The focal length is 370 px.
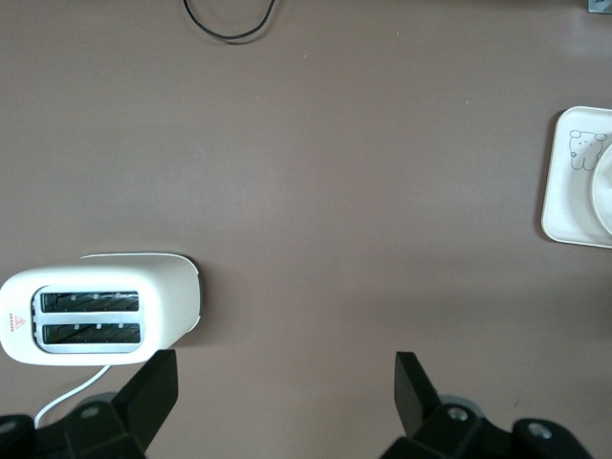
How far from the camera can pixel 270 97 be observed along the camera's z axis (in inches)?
24.19

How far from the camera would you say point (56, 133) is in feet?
2.04

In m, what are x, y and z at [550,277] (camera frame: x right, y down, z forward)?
(0.405, 0.074, 0.617)

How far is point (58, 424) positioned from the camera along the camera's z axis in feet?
0.34

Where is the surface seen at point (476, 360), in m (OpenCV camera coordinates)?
(0.284, 0.216, 0.623)

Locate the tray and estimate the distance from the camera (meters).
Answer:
(563, 191), 0.605 meters

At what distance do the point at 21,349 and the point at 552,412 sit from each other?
81.4 centimetres

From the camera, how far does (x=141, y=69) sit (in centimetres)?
61.6

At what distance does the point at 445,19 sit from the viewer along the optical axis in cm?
60.6

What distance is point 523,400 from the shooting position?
624 mm

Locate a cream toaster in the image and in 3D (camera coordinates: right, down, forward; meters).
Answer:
(95,312), at (-0.289, 0.106, 0.496)

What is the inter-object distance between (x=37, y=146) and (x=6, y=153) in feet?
0.18

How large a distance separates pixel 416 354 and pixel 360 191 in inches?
11.43

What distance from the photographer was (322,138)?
0.61 meters

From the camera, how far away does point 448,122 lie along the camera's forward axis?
0.61 metres

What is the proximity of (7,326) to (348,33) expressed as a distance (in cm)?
65.2
